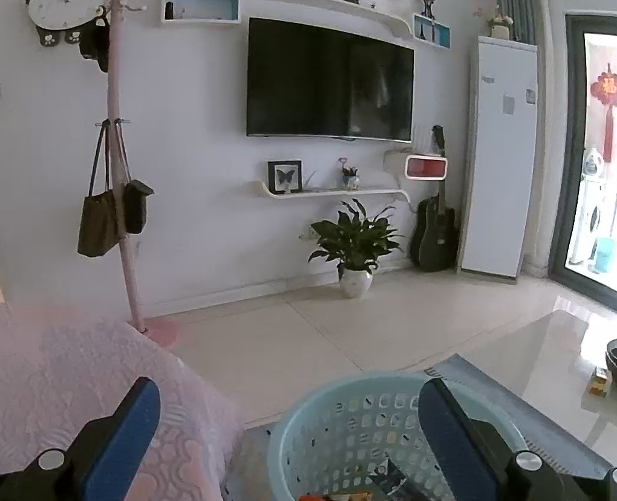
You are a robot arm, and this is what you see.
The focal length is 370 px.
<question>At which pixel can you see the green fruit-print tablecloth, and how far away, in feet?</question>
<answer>Not in view</answer>
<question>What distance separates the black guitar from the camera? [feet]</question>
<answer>Approximately 8.3 ft</answer>
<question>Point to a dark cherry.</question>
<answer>No dark cherry visible</answer>
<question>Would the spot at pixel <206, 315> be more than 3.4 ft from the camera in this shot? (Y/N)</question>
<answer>Y</answer>
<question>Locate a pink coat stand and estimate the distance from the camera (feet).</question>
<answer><115, 87>, 4.2 ft</answer>
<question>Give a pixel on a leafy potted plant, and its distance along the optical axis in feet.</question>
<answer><354, 247>, 6.6 ft</answer>
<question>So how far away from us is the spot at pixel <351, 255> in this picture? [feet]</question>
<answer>Approximately 6.6 ft</answer>
